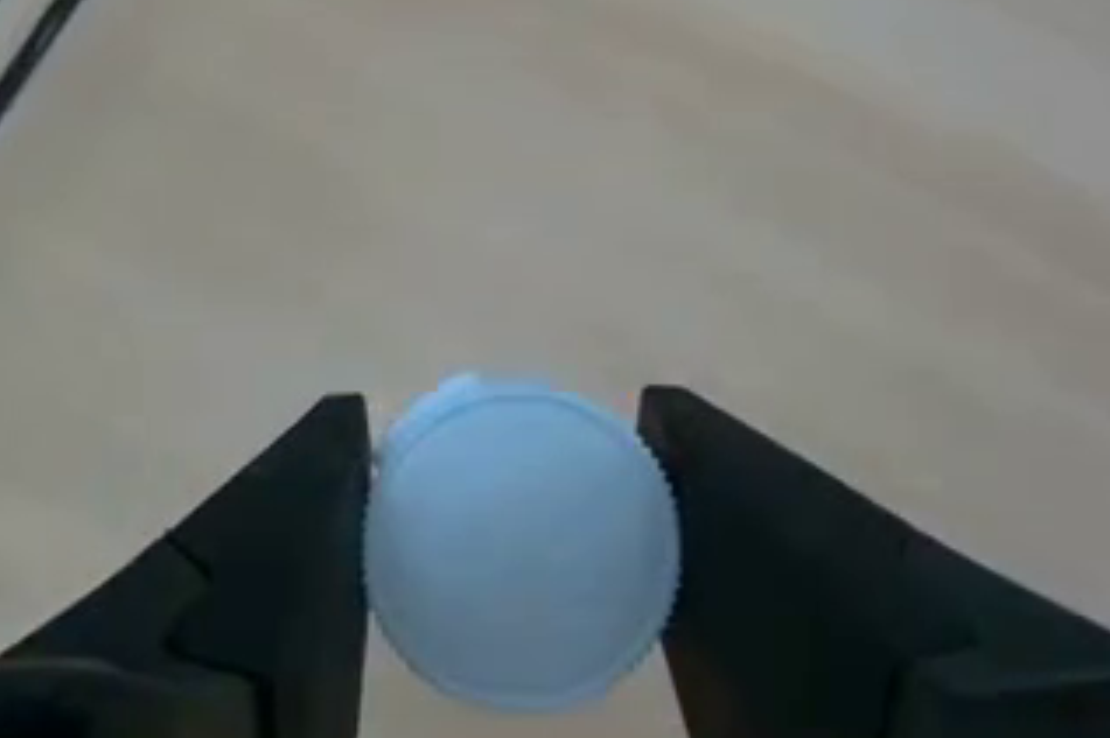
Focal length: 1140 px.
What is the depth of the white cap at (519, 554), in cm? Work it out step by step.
Actual span ≈ 2.6 cm
Edges: (485, 705), (557, 392)
Span in pixels = √((557 - 485)² + (705 - 392)²) = 321 px
Distance from the camera = focal length × actual span / span in pixels = 1140 × 2.6 / 321 = 9.2 cm
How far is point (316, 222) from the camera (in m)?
0.195
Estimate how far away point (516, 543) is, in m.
0.091
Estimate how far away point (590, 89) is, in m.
0.194
